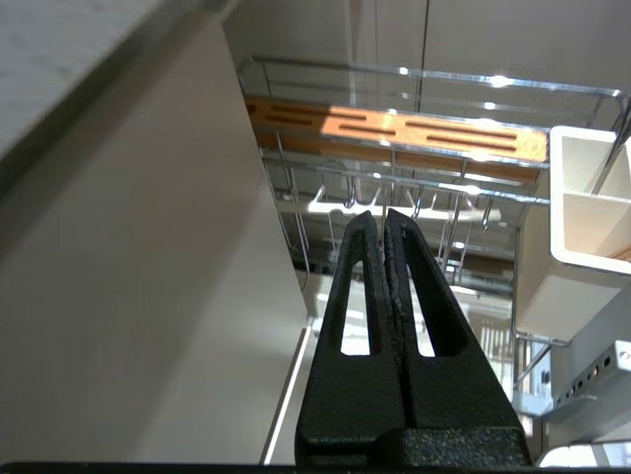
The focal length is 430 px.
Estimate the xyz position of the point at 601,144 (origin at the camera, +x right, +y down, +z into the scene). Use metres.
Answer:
(0.297, -0.096, 0.424)

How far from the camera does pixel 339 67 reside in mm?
585

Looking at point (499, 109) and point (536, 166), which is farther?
point (499, 109)

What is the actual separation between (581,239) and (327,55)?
39.2 cm

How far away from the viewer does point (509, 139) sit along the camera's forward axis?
17.80 inches

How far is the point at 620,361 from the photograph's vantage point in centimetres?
48.9

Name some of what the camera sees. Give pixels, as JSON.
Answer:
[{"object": "rack", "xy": [432, 74]}]

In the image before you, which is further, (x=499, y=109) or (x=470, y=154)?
(x=499, y=109)

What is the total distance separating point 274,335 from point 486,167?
288 mm

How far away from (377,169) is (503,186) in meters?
0.15

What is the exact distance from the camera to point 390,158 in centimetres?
49.2

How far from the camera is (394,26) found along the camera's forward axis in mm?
587

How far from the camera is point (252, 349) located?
1.186ft

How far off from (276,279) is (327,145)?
192 mm

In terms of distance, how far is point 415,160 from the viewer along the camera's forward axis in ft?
1.58

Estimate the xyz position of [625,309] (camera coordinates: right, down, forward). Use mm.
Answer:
(396, 92, 515)

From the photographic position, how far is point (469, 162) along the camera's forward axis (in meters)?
0.46
